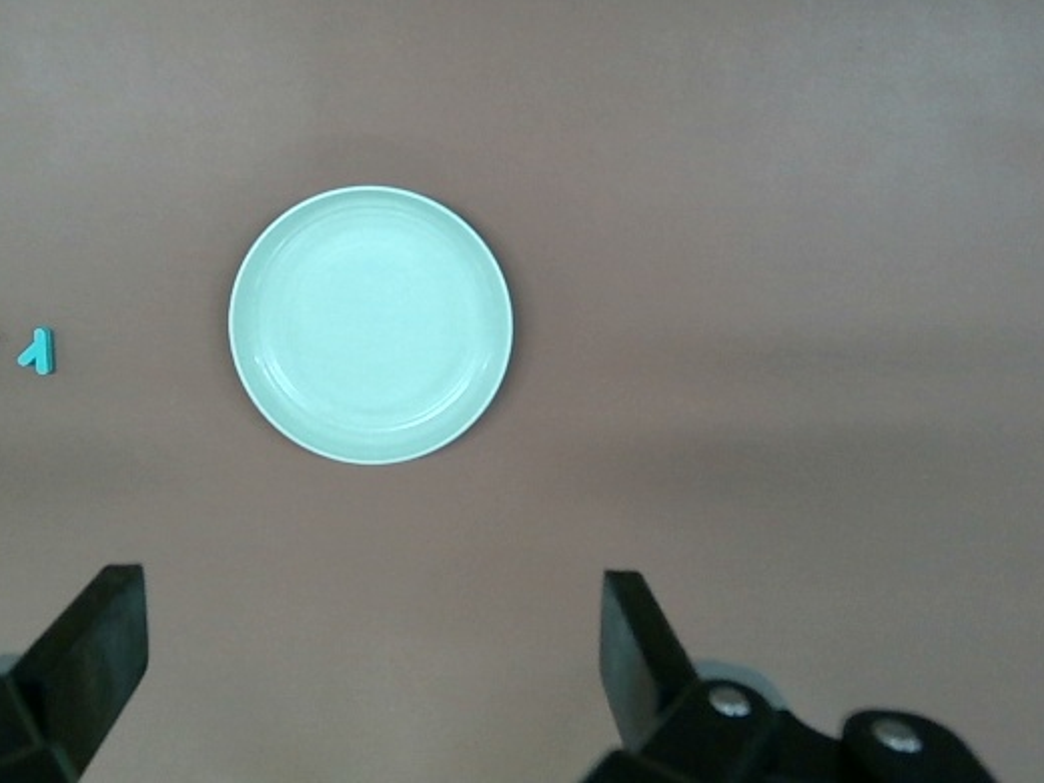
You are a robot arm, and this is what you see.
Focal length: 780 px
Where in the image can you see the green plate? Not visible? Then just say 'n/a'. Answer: x=369, y=325
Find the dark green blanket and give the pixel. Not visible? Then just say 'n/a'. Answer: n/a
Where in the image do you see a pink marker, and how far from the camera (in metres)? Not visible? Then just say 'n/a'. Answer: n/a
